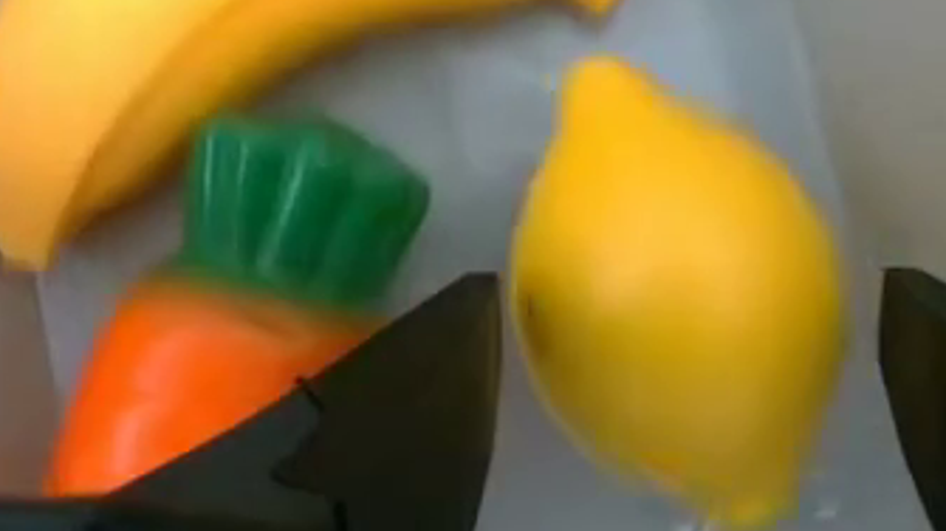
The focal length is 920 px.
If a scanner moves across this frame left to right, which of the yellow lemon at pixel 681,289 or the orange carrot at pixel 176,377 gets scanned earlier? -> the orange carrot
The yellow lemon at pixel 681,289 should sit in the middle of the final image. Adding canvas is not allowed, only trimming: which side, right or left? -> left
